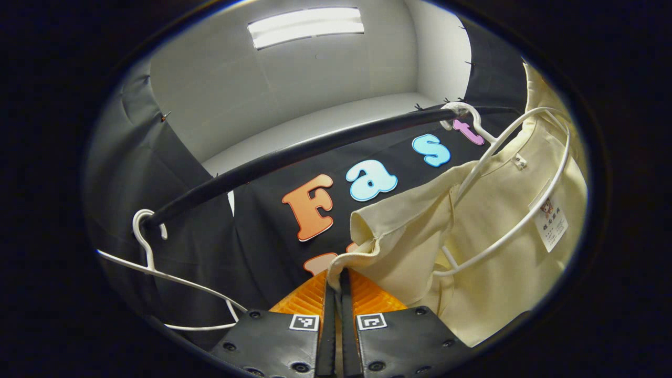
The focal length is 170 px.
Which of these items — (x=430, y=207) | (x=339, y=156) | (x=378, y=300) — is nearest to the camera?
(x=378, y=300)

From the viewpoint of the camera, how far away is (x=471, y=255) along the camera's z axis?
0.475 feet

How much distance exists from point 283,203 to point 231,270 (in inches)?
18.32

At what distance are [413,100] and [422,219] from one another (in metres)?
2.289

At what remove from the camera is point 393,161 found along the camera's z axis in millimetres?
769

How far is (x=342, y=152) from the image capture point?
3.029ft

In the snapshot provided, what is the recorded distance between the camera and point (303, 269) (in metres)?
0.636

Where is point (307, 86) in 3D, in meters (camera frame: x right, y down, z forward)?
(-0.289, -1.244, 1.407)

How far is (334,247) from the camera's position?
65.5cm

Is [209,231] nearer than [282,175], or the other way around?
[209,231]

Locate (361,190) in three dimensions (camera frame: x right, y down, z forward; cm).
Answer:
(12.1, -0.8, 76.4)

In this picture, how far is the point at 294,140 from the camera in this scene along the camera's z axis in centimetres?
138.0

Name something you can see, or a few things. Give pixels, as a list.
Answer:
- cream shirt [501, 283]

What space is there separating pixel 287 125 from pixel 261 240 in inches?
53.79

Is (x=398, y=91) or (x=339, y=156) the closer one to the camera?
(x=339, y=156)

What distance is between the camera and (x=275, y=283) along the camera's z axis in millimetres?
611

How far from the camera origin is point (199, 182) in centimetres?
64.0

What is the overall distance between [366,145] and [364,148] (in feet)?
0.074
